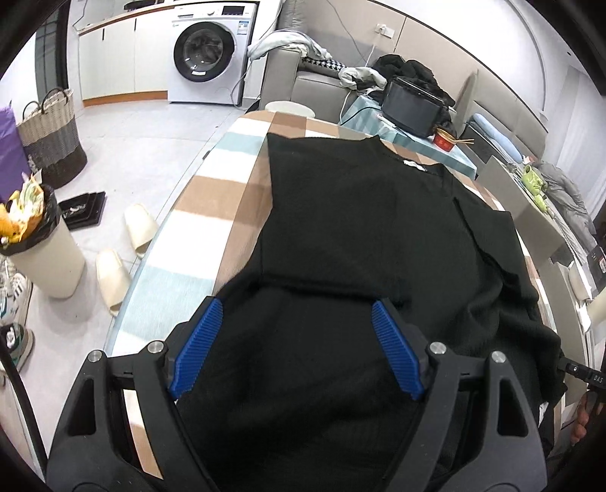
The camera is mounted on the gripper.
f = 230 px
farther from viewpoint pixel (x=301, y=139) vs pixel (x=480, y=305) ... Pixel (x=301, y=139).
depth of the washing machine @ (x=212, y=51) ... 1339 millimeters.
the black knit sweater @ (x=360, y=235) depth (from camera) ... 240 millimeters.
